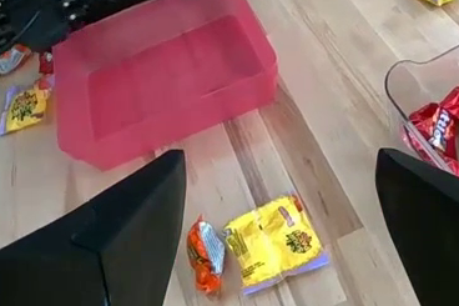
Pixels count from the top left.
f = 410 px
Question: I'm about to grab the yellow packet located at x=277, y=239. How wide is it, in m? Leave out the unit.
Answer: 0.078

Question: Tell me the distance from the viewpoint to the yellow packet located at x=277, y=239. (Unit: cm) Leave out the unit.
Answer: 38.2

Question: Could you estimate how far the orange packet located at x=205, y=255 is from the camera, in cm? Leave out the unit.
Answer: 37.5

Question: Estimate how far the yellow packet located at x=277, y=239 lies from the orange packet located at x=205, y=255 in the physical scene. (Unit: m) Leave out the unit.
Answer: 0.069

